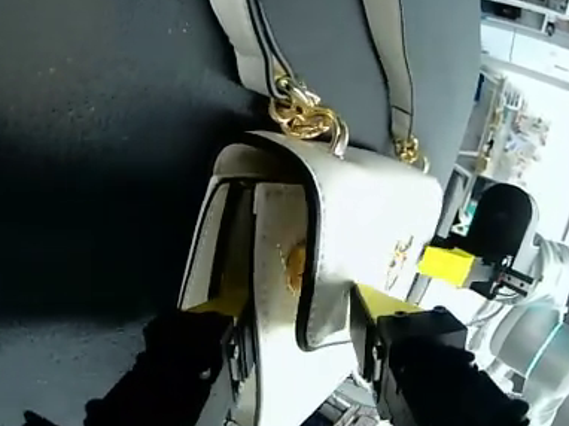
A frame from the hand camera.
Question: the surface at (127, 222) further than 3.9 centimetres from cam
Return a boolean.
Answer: True

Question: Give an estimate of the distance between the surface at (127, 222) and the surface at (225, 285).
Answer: It's about 3.7 centimetres.

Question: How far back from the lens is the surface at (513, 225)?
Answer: 24.6 centimetres, roughly.

